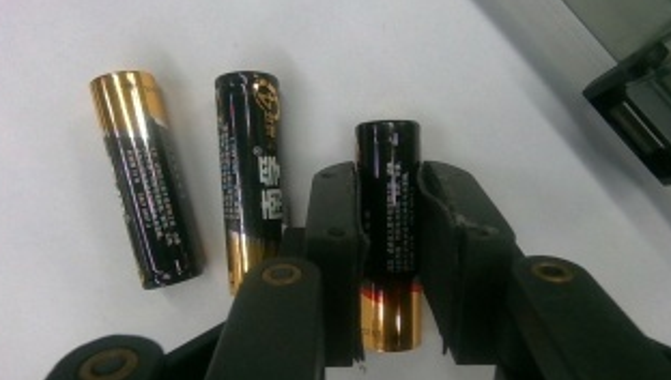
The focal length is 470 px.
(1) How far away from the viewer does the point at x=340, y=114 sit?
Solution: 11.2 cm or so.
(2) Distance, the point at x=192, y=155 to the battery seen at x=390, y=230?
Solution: I'd say 5.5 cm.
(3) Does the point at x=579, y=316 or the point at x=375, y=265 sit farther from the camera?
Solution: the point at x=375, y=265
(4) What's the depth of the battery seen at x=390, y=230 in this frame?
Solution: It's 9.2 cm away.
